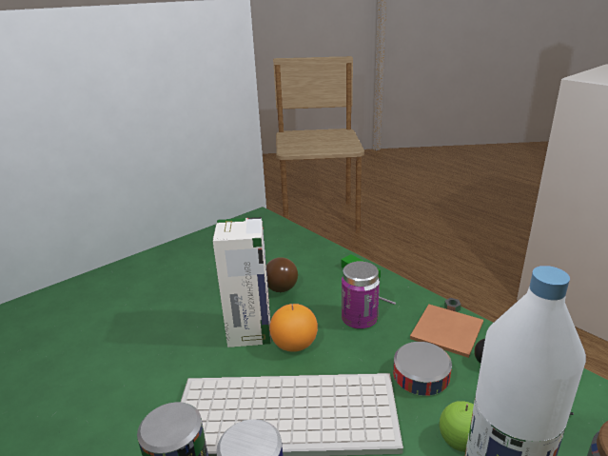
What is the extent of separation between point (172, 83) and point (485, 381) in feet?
2.770

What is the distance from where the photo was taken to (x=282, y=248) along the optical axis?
3.593 ft

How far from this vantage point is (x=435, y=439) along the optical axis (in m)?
0.635

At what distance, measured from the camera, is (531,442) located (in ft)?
1.470

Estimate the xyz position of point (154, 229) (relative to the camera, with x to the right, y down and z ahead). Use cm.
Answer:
(-33.1, 0.4, 111.2)

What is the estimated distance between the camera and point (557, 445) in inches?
18.11

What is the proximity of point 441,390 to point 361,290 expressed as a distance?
0.195 meters

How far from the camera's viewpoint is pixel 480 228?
263.0cm

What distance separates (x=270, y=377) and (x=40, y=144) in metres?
0.588

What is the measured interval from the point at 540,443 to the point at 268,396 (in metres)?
0.368

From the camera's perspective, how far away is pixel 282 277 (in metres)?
0.907

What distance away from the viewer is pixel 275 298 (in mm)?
930

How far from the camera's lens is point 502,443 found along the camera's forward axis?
46.3 cm

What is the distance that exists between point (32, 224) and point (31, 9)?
37.2 centimetres

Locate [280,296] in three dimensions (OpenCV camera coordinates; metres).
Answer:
(-0.045, 0.130, 0.935)

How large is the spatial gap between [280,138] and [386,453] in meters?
2.175

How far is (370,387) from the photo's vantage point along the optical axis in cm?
69.8

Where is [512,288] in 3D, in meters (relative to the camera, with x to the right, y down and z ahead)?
(0.921, 0.270, 2.118)
